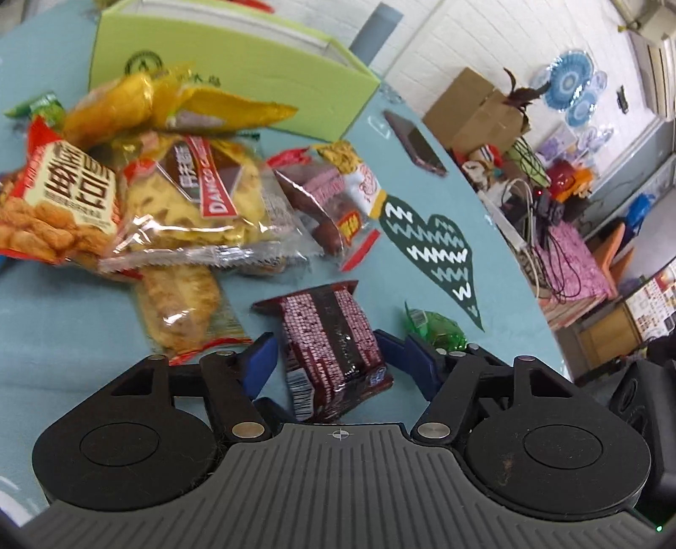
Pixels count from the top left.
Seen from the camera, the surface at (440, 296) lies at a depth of 290 millimetres.
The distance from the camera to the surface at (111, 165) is 141 millimetres.
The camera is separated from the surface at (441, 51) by 737 millimetres.
